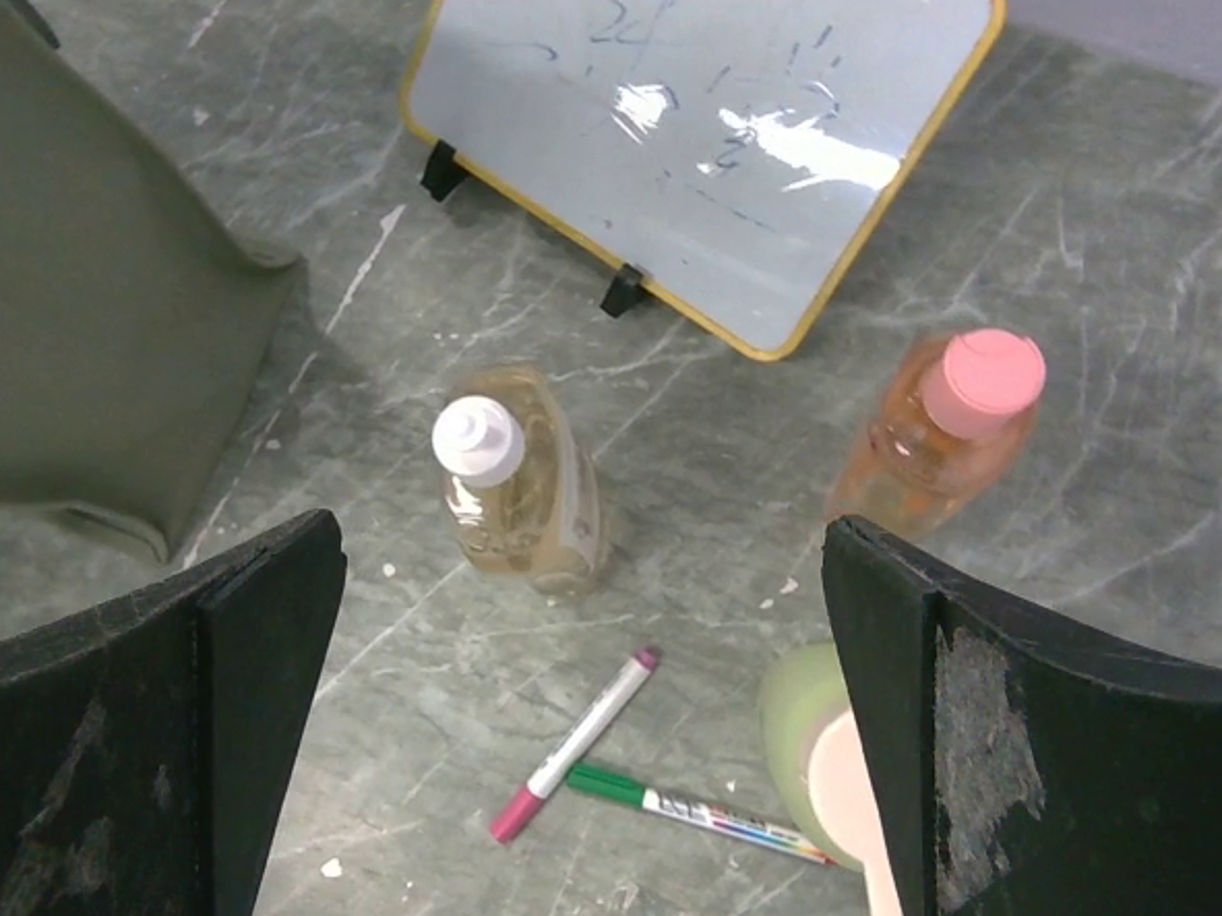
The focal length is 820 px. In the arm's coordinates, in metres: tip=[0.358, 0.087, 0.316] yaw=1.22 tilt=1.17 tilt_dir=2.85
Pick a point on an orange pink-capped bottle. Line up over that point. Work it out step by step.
Orange pink-capped bottle: pixel (958, 414)
Going straight down, the gripper lands at: (684, 615)
Offset right in the picture ≈ 0.100 m
Offset up in the picture ≈ 0.054 m
Picture right, in the arm's axes = (cos(yaw), sin(yaw)) = (cos(1.22), sin(1.22)) = (0.344, 0.939)
Picture up, in the arm's axes = (-sin(yaw), cos(yaw)) = (-0.939, 0.344)
Move = offset right · picture right + offset up · picture up = 0.100 · (0.344, 0.939) + 0.054 · (-0.939, 0.344) = (-0.016, 0.112) m
Goal = tip + move = (0.358, 0.087) + (-0.016, 0.112) = (0.342, 0.199) m
Length of the move = √((-0.016)² + 0.112²) = 0.113 m
Lined up to begin with (within 0.02 m)? 0.113 ≥ 0.02, so no
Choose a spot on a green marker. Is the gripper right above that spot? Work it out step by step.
Green marker: pixel (586, 776)
Going straight down, the gripper lands at: (684, 615)
Offset right in the picture ≈ -0.052 m
Offset up in the picture ≈ -0.082 m
Picture right, in the arm's axes = (cos(yaw), sin(yaw)) = (cos(1.22), sin(1.22)) = (0.344, 0.939)
Picture up, in the arm's axes = (-sin(yaw), cos(yaw)) = (-0.939, 0.344)
Move = offset right · picture right + offset up · picture up = -0.052 · (0.344, 0.939) + (-0.082) · (-0.939, 0.344) = (0.059, -0.077) m
Goal = tip + move = (0.358, 0.087) + (0.059, -0.077) = (0.417, 0.010) m
Length of the move = √(0.059² + (-0.077)²) = 0.097 m
Lined up (within 0.02 m)? 0.097 ≥ 0.02, so no
